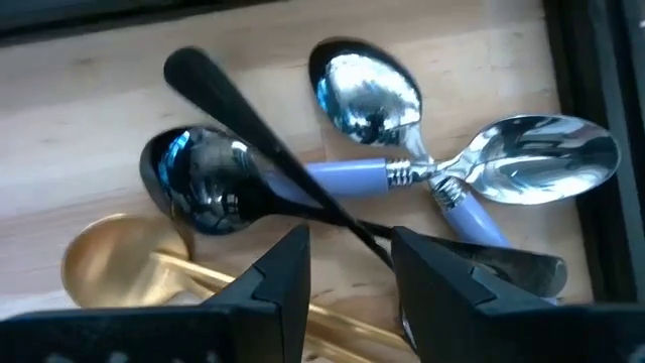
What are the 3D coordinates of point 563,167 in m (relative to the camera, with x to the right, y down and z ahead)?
(0.088, -0.005, 0.121)

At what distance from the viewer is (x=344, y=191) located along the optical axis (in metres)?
0.121

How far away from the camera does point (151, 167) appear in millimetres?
125

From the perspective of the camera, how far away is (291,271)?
7.0 cm

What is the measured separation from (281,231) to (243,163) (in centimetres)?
3.1

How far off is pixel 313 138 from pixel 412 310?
0.073m

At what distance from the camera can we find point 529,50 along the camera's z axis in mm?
130

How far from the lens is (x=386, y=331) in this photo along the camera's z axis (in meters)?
0.133

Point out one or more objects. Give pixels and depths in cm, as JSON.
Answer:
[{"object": "silverware", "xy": [333, 192], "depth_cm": 12.1}]

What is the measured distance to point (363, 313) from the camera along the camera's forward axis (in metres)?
0.133

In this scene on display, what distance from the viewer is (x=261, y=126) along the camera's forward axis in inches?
4.71

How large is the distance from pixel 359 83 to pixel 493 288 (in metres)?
0.087

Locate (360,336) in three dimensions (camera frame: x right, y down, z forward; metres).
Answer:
(0.013, 0.063, 0.133)

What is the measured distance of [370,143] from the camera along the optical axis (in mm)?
125
